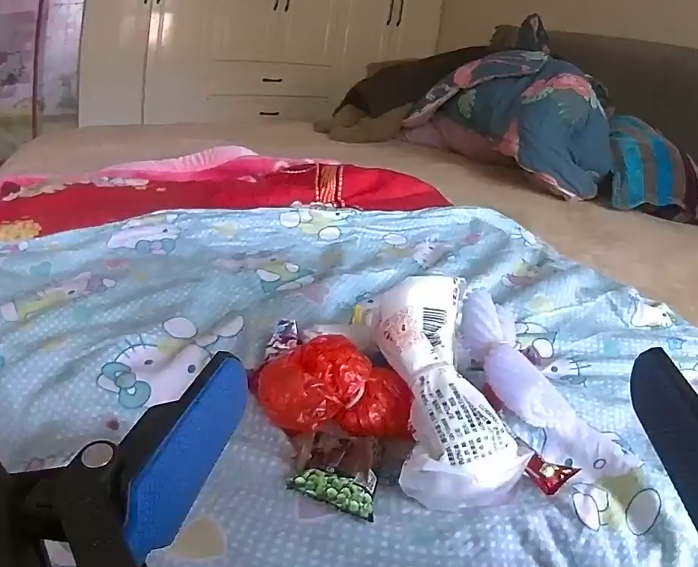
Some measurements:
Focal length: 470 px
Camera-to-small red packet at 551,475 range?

26.4 centimeters

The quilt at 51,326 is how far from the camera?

36.9 centimeters

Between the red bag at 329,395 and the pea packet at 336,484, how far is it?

6.3 centimeters

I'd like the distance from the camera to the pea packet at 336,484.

24.2 centimeters

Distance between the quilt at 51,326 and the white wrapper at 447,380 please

34.8 centimeters

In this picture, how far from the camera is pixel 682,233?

95.1 centimeters

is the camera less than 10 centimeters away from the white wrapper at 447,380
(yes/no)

No

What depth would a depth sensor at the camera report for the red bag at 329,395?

29.1 centimeters

